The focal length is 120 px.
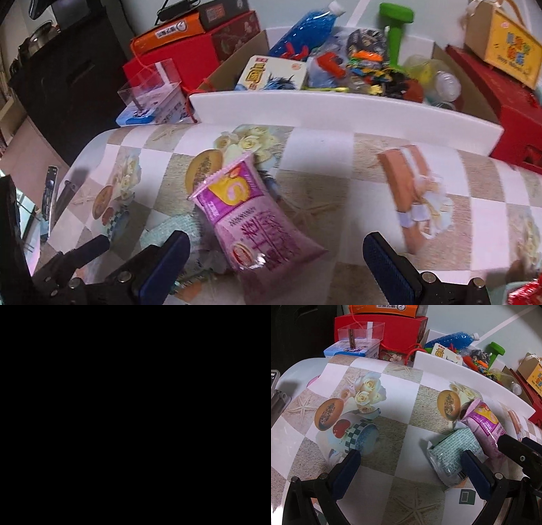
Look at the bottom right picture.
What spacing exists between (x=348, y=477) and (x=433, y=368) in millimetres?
232

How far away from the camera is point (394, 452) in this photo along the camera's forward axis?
128mm

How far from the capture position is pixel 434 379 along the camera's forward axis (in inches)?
7.54

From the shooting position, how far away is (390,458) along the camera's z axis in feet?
0.403

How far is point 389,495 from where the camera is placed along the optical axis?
0.099 m

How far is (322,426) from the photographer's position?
12.5cm

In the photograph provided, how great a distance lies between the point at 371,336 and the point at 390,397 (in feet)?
0.686

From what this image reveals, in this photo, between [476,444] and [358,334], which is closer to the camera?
[476,444]

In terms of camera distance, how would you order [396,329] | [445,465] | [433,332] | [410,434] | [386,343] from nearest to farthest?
[445,465] < [410,434] < [396,329] < [386,343] < [433,332]

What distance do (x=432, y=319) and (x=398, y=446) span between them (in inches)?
20.07

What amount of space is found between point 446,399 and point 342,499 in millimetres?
189

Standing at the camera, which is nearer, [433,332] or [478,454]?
[478,454]

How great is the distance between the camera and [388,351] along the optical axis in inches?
13.35

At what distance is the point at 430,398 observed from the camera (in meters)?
0.170

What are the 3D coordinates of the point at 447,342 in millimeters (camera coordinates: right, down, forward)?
(150, -272, 364)

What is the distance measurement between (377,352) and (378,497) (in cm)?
35.3

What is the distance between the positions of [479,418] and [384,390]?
0.135 metres

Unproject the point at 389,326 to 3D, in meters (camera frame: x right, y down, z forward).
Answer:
(-0.050, -0.253, 0.272)

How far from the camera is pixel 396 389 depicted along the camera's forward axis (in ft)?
0.554

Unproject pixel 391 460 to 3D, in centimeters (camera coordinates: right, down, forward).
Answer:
(-1.6, 4.9, 12.2)

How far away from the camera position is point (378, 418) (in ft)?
0.485

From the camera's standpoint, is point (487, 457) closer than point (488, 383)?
Yes

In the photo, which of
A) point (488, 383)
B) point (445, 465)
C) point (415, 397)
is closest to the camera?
point (445, 465)
